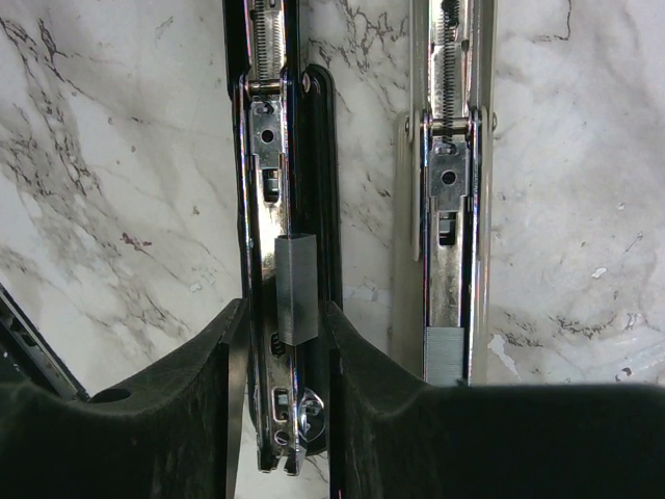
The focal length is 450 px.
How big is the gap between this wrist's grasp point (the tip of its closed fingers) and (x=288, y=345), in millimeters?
17

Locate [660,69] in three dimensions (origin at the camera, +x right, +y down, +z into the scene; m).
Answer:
(0.102, -0.056, 0.147)

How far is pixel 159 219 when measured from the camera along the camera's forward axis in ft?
0.61

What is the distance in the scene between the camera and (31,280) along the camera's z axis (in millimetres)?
204

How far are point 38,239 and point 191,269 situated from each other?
0.253 feet

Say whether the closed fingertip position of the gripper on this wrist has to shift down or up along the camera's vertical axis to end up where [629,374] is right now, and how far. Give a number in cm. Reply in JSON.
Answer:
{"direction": "down", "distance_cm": 2.6}

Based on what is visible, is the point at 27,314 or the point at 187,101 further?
the point at 27,314

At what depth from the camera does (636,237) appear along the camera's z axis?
15.9cm

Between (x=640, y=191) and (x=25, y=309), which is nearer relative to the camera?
(x=640, y=191)

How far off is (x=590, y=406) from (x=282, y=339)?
0.13m

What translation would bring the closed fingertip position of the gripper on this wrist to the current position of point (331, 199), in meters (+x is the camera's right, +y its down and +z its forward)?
(0.015, -0.038, 0.018)

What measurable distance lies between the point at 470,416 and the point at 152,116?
17.7 centimetres

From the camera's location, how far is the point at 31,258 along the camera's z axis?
0.659 feet

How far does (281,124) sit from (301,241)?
39mm

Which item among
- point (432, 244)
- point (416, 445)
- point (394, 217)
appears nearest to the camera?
point (416, 445)

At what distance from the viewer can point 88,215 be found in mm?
191

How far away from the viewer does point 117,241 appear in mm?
192

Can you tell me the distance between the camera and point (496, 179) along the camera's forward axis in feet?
0.53

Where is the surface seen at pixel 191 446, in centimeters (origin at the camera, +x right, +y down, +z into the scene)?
(-2.2, 3.0, 6.7)

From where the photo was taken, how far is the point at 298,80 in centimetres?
14.8

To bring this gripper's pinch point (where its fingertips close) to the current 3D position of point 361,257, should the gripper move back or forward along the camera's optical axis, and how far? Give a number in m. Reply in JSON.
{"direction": "forward", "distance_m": 0.028}

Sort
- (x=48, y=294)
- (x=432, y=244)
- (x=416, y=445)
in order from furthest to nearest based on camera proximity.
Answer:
1. (x=48, y=294)
2. (x=432, y=244)
3. (x=416, y=445)

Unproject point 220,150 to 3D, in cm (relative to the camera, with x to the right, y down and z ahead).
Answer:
(-4.4, -3.9, 17.5)

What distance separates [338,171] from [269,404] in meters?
0.09

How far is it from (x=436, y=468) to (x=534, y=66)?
5.99 inches

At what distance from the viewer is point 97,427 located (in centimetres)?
4.2

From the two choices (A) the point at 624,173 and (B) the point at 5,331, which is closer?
(A) the point at 624,173
